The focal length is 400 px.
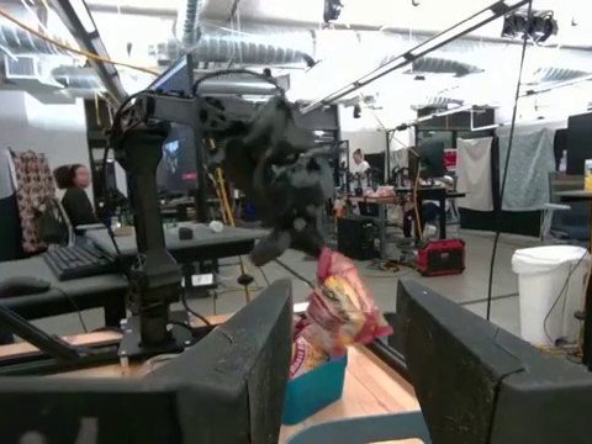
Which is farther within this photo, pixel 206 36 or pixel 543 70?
pixel 543 70

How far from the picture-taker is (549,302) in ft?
7.382

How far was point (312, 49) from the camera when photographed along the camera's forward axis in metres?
4.773

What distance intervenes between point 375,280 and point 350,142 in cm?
227.7

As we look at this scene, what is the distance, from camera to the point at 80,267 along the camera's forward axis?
1132mm

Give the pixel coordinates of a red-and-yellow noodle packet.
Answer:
[342, 302]

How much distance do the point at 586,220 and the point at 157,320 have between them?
144.98 inches

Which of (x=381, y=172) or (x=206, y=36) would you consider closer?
(x=206, y=36)

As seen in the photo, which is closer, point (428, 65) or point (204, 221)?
point (204, 221)

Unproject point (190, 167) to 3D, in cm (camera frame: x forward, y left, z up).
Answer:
(124.5, 32.4, 16.9)

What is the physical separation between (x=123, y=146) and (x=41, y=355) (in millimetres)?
407

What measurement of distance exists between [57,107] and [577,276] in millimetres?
5530

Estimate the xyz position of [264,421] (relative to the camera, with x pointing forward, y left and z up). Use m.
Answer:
(0.068, 0.005, -0.034)

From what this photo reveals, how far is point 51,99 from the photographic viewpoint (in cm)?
488.8

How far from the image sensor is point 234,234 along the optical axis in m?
1.318

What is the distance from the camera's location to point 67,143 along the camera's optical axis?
4998 mm

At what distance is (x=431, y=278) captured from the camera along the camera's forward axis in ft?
13.043

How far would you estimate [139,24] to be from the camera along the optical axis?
424.7 cm
